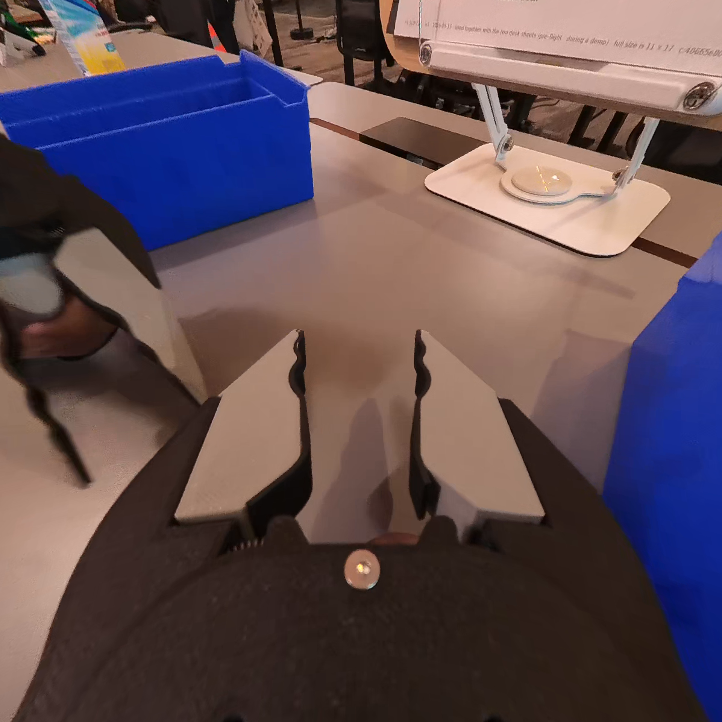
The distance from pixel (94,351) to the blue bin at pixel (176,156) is 18.0 cm.
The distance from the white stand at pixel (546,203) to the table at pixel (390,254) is 18.2 cm.
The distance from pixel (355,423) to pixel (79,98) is 48.9 cm.
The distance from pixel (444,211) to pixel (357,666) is 37.0 cm.
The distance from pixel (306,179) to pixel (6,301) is 28.6 cm.
